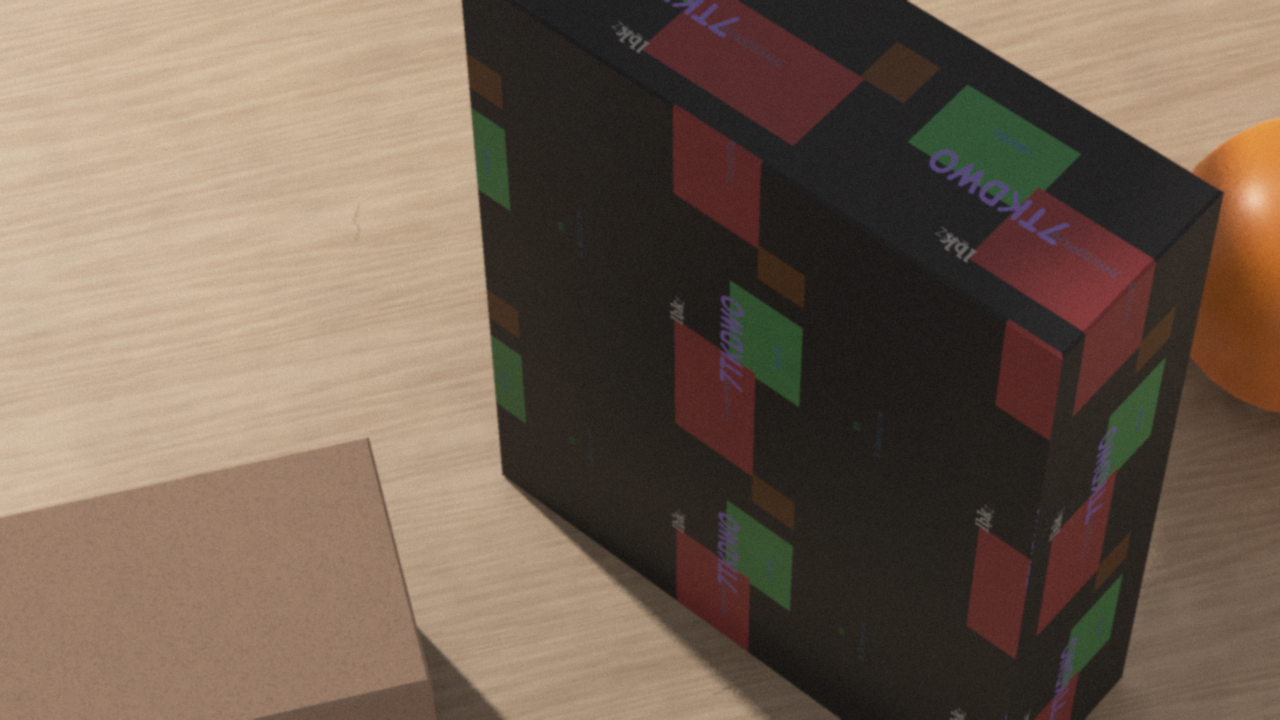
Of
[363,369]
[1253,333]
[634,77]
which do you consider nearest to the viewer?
[634,77]

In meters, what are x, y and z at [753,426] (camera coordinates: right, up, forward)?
(0.027, -0.016, 0.774)

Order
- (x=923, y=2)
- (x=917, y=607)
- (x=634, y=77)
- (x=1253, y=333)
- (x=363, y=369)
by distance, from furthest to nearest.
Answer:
(x=923, y=2) → (x=363, y=369) → (x=1253, y=333) → (x=917, y=607) → (x=634, y=77)

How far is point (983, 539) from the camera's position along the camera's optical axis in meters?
0.734

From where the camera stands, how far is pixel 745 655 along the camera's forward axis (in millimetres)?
860

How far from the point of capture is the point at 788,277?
718 millimetres

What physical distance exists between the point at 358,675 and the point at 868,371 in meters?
0.146

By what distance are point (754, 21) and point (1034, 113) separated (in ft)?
0.217

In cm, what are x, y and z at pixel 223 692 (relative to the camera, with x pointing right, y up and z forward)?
(-9.8, -7.9, 76.5)

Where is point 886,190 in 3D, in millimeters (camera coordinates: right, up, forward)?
(52, 36, 689)

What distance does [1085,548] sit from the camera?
75.6cm

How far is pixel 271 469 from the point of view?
0.802 metres

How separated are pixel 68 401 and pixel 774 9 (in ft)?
0.933

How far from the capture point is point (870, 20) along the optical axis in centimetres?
71.8

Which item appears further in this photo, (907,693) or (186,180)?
(186,180)

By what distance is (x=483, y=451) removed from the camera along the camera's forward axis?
89.9cm

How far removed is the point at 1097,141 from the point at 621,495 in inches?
7.97

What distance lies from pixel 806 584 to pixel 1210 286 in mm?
143

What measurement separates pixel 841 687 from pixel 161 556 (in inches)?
7.02

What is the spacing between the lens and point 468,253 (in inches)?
37.02

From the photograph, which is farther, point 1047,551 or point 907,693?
point 907,693

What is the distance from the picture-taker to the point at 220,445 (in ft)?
2.958

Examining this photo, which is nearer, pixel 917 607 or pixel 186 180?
pixel 917 607
